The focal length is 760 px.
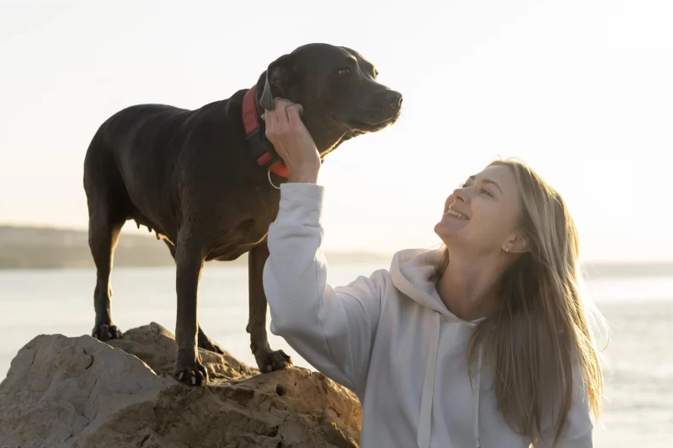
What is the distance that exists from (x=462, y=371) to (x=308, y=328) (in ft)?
2.26

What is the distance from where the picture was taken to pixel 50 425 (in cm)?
323

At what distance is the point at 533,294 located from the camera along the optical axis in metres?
3.17

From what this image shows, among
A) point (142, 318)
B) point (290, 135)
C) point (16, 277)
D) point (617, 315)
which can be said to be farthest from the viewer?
point (16, 277)

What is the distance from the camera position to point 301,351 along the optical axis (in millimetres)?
2830

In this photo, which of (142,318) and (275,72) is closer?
(275,72)

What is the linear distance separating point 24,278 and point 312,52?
113 ft

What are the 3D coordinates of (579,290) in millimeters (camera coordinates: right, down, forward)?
(995, 271, 3130)

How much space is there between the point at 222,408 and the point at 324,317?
74 centimetres

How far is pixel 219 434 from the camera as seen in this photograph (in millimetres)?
3168

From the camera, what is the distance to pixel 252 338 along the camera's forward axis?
381 centimetres

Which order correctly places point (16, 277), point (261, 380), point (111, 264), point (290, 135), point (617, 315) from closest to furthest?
point (290, 135) → point (261, 380) → point (111, 264) → point (617, 315) → point (16, 277)

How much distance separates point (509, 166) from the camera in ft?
10.3

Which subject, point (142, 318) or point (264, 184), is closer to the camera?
point (264, 184)

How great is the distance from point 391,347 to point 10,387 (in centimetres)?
191

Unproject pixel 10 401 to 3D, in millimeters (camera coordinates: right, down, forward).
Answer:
(-1506, 819, 3528)

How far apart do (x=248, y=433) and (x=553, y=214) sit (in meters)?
1.56

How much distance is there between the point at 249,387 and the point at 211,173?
966 millimetres

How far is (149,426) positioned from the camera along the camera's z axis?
3082 millimetres

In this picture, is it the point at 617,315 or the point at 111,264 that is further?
the point at 617,315

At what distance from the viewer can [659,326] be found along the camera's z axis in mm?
15504

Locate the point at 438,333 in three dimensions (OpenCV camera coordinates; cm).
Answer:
(40, 43, 301)

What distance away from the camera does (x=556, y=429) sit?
2882 millimetres
